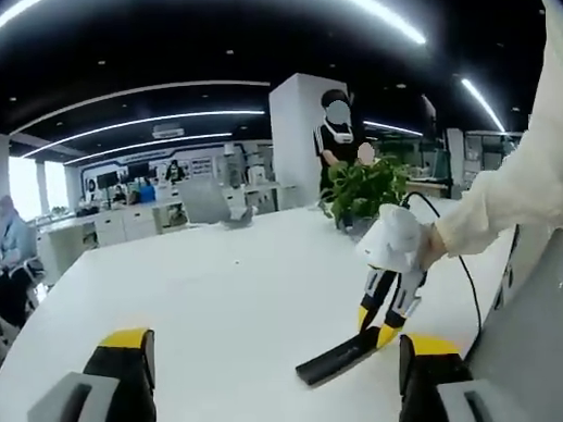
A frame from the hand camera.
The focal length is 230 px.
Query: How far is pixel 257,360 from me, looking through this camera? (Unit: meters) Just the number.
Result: 0.28
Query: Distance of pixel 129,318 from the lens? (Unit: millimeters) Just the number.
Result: 372
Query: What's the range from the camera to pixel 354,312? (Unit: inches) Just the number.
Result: 15
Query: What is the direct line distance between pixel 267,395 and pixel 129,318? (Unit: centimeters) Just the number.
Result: 34
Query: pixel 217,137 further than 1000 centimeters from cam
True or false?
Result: False.
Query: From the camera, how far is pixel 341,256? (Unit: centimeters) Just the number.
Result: 64
